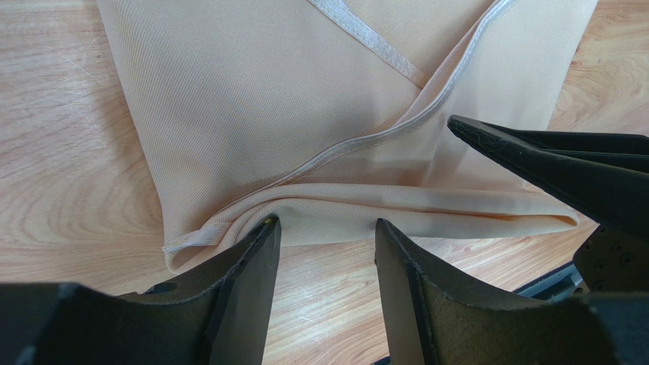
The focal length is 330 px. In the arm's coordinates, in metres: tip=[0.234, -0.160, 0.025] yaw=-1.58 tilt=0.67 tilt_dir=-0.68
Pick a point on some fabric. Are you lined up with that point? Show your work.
Fabric: pixel (291, 130)
Spot straight below the gripper: (321, 221)
Gap right in the picture: about -0.008 m
Gap up in the picture: about 0.041 m
Picture right, in the arm's axes = (cos(yaw), sin(yaw)) = (cos(-1.58), sin(-1.58)) = (-0.009, -1.000)
Picture up, in the arm's axes = (-sin(yaw), cos(yaw)) = (1.000, -0.009)
Move = gap right * picture right + gap up * picture up = -0.008 * (-0.009, -1.000) + 0.041 * (1.000, -0.009) = (0.041, 0.008) m
Goal = tip + move = (0.234, -0.160) + (0.041, 0.008) = (0.275, -0.152) m
Length of the move = sqrt(0.041^2 + 0.008^2) = 0.042 m
Lined up (within 0.02 m)? 0.042 >= 0.02, so no
